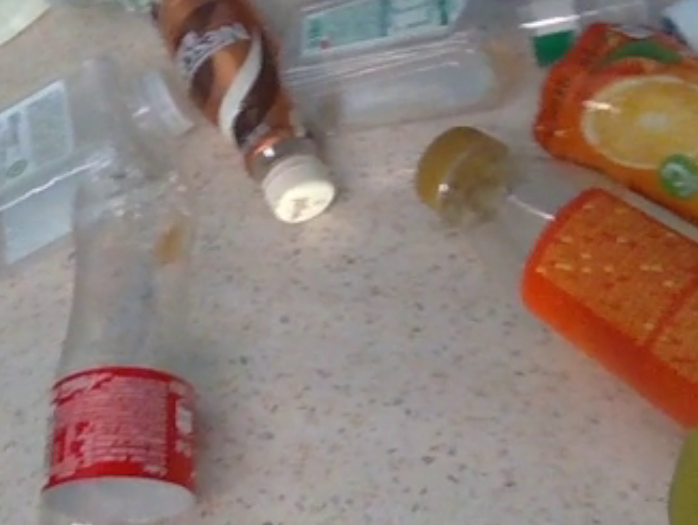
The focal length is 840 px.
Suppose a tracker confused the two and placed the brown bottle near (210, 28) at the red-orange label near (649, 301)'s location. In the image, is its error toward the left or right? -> right
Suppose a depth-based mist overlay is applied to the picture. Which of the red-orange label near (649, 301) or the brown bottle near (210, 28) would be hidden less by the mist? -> the red-orange label
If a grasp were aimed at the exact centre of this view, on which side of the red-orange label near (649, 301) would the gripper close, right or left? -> left
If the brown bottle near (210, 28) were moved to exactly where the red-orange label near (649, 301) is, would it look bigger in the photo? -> yes
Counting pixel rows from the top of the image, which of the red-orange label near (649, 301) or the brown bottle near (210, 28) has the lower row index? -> the brown bottle
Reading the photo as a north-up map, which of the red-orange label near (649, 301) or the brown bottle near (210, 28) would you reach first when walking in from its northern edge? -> the brown bottle
